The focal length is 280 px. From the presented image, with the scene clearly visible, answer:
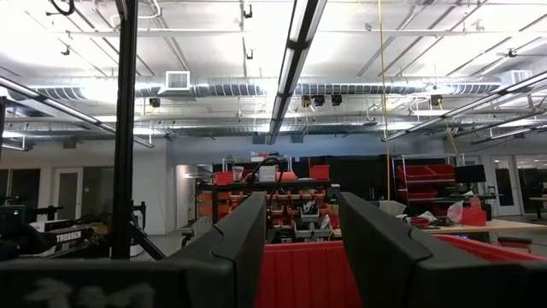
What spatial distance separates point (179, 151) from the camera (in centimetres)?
576.1

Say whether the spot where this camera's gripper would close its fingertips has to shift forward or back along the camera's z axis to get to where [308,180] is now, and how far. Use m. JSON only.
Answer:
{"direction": "forward", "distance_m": 2.282}

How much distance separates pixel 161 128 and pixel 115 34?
265.9 centimetres

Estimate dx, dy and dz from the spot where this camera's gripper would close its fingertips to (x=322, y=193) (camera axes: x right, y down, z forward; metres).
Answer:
(0.403, 0.311, 2.293)

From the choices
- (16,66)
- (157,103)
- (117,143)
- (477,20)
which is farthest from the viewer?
(157,103)

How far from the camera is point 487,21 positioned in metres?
3.089

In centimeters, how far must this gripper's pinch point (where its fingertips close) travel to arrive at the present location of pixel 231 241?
4.8

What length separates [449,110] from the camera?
4.857 metres

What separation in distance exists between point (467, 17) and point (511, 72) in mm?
1838

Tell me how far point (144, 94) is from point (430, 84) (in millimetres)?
4259

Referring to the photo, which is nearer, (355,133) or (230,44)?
(230,44)

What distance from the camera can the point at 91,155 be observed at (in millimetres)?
5561

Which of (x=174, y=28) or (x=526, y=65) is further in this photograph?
(x=526, y=65)

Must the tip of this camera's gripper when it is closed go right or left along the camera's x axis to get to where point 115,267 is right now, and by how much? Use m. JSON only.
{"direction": "left", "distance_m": 0.031}

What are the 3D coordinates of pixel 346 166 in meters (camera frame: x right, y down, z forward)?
(1.199, 0.180, 4.639)

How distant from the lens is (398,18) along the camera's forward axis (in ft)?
9.753

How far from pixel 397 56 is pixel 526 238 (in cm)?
300.7

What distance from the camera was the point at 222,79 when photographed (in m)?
4.045

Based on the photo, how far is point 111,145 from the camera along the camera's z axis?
18.538 ft

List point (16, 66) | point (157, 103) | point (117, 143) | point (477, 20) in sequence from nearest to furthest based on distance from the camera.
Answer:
point (117, 143) → point (477, 20) → point (16, 66) → point (157, 103)

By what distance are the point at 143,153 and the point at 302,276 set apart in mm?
5935

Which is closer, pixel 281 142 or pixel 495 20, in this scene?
pixel 495 20

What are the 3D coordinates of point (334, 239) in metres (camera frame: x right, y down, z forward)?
(0.500, 0.697, 2.318)

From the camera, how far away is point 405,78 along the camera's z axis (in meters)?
4.078

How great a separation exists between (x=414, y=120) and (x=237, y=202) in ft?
14.022

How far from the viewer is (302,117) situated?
5.209m

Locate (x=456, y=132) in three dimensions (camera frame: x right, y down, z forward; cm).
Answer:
(373.3, -48.0, 564.8)
